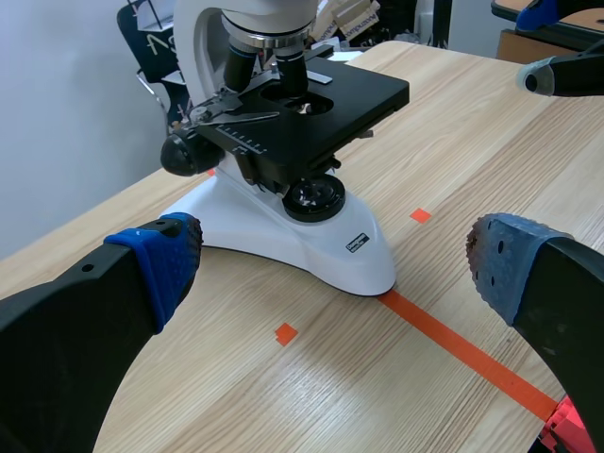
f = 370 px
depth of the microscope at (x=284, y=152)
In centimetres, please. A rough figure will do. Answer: Approx. 26 cm.
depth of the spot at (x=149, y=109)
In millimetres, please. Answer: Approx. 1455 mm.
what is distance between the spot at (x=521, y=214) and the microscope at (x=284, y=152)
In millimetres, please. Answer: Approx. 314 mm.
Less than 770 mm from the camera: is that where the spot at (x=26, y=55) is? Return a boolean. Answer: False
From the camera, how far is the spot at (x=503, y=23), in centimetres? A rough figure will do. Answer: Approx. 169 cm.
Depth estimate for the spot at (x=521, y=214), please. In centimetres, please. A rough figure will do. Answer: Approx. 43 cm.
